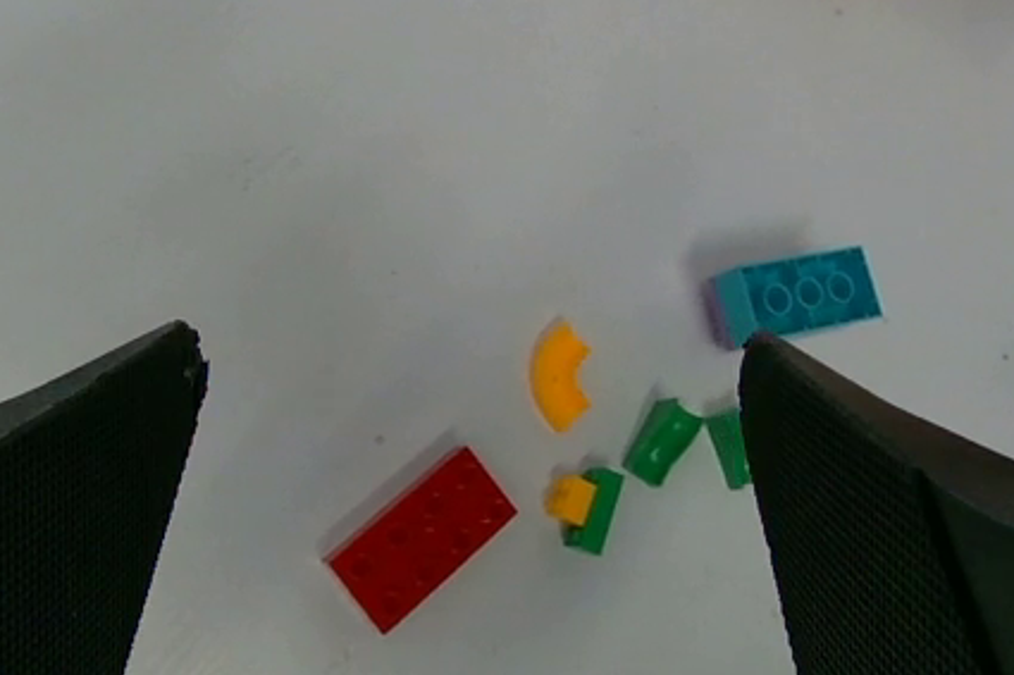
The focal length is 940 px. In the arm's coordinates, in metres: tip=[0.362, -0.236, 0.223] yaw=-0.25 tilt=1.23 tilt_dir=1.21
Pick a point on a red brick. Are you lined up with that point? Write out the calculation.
Red brick: pixel (423, 537)
Going straight down, the gripper lands at: (313, 459)
Error right in the picture: about 0.039 m
Error up in the picture: about -0.026 m
Picture right, in the arm's axes = (cos(yaw), sin(yaw)) = (cos(-0.25), sin(-0.25)) = (0.969, -0.247)
Picture up, in the arm's axes = (-sin(yaw), cos(yaw)) = (0.247, 0.969)
Move = error right * picture right + error up * picture up = 0.039 * (0.969, -0.247) + (-0.026) * (0.247, 0.969) = (0.031, -0.035) m
Target = tip + move = (0.362, -0.236) + (0.031, -0.035) = (0.393, -0.271) m
Length of the move = sqrt(0.031^2 + (-0.035)^2) = 0.047 m
Lined up (within 0.02 m)? 0.047 >= 0.02, so no
